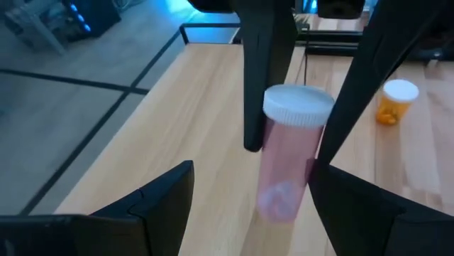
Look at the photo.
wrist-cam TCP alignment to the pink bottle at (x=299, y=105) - 15 mm to the right, 35 mm up.
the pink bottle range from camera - 82 mm.
